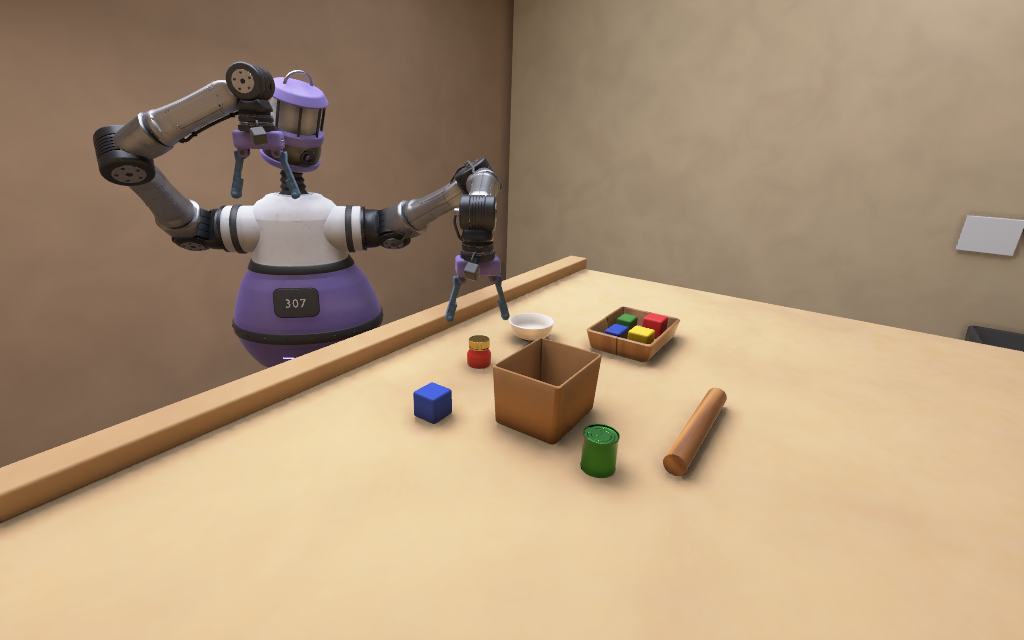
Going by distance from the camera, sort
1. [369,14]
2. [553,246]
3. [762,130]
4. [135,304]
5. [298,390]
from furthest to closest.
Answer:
[553,246] → [762,130] → [369,14] → [135,304] → [298,390]

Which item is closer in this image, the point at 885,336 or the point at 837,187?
the point at 885,336

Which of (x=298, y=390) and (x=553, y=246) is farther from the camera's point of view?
(x=553, y=246)

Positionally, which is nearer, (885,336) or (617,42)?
(885,336)

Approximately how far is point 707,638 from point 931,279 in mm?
3519

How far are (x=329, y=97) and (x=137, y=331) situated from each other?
5.402ft

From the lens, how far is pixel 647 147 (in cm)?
378.6

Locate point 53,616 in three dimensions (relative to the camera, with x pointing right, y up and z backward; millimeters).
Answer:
(-465, -301, -508)

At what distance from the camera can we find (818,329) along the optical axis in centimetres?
135.6

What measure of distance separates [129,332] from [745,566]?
9.055 ft

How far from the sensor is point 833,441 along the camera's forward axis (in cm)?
85.1

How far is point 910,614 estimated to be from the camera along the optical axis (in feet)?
1.78

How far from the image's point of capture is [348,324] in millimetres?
1420

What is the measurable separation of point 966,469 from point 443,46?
3790mm

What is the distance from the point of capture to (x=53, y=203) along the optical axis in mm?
2050

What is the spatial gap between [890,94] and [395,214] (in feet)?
10.32

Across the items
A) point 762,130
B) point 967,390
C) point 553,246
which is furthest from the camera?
point 553,246

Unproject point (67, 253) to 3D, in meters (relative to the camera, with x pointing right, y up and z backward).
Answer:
(-1.884, 0.282, -2.123)

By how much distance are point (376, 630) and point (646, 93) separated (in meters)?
3.91

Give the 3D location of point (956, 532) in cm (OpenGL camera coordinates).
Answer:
(58.5, -28.0, -65.9)

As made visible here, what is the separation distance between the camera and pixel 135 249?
232.3cm

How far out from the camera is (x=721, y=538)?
25.04 inches

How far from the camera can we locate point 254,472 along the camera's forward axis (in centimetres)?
72.7
